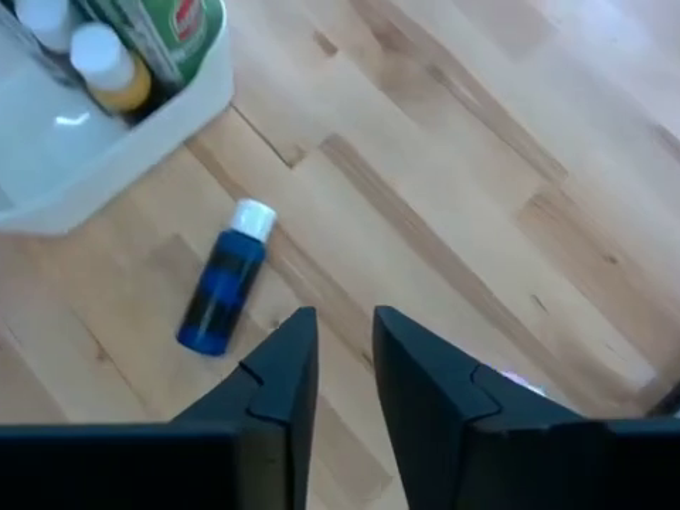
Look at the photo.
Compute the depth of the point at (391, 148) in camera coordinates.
0.328 m.
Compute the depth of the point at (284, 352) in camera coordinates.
0.079 m.
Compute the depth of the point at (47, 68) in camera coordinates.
0.297 m.
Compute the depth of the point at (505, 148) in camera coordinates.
0.332 m.
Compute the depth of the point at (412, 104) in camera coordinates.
0.334 m.
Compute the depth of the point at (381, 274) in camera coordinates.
0.316 m.
